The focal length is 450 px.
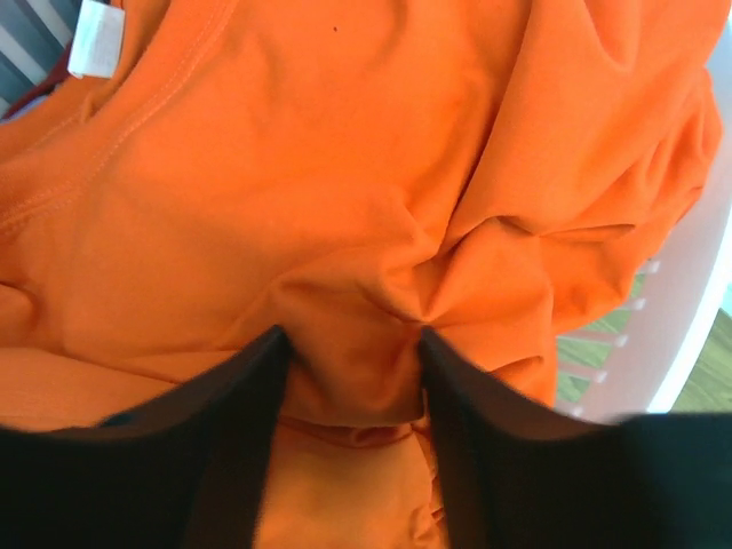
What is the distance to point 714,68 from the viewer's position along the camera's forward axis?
218 mm

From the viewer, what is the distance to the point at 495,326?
0.150m

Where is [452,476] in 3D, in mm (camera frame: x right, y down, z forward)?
(17, 40, 92)

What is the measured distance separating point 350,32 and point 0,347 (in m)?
0.179

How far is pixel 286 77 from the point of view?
162 millimetres

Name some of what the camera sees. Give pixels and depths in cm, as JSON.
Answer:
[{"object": "white neck label", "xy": [95, 38], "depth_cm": 16.4}, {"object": "orange t-shirt", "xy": [344, 172], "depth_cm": 15.8}]

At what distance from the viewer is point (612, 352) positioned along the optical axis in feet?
0.727

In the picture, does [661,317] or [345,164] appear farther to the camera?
[661,317]

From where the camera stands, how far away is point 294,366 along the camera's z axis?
149mm

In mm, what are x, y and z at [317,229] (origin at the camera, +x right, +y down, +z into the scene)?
(-18, -17, 153)

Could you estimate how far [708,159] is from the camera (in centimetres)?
18.6

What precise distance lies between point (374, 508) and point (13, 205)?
0.591 feet

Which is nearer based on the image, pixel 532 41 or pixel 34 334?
pixel 532 41

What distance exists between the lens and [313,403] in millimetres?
147

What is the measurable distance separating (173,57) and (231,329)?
0.354 ft

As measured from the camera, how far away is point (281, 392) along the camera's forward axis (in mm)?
135

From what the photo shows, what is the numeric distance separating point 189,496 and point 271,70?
0.476 ft
